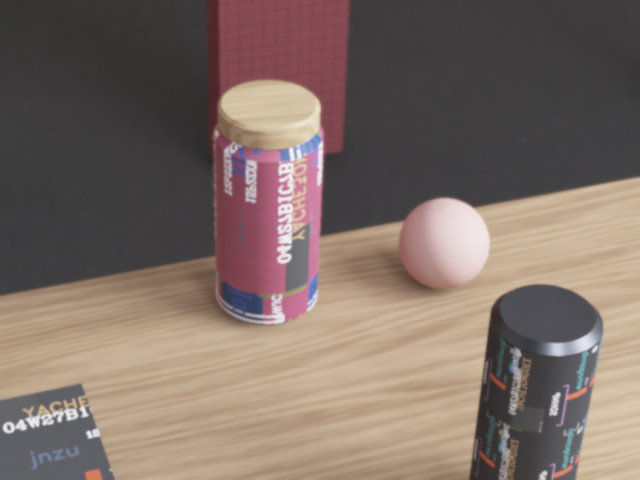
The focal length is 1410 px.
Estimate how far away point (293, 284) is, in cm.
83.8
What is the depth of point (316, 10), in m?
2.512
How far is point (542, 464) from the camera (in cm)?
67.8
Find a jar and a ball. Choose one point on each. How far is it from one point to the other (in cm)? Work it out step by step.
Jar: at (267, 201), depth ≈ 79.9 cm
Ball: at (443, 243), depth ≈ 85.7 cm
Difference across the image ≈ 10.8 cm
Depth difference = 85.7 - 79.9 = 5.8 cm
Distance = sqrt(difference across the image^2 + depth difference^2) = sqrt(10.8^2 + 5.8^2) = 12.3 cm
